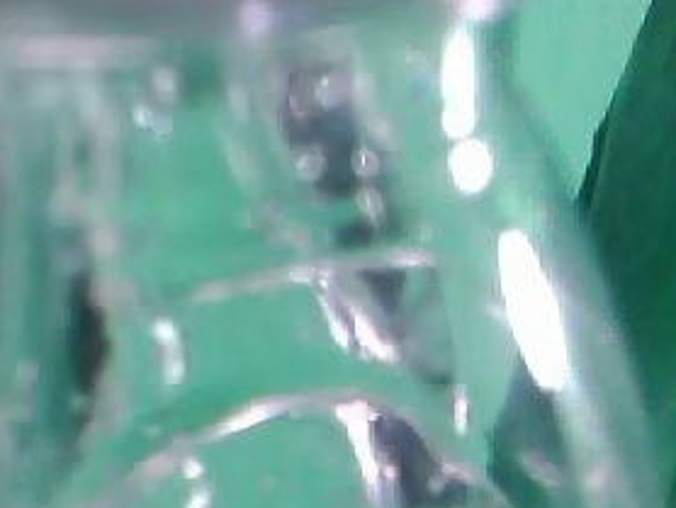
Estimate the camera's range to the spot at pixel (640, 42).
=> Its depth is about 18.9 in.
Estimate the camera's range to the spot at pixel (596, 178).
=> Its depth is about 18.2 in.
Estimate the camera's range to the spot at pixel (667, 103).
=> Its depth is about 18.4 in.
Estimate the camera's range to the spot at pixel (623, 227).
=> Its depth is about 17.7 in.
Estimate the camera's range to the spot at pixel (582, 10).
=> Its depth is about 15.7 in.
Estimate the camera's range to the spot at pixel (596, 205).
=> Its depth is about 18.0 in.
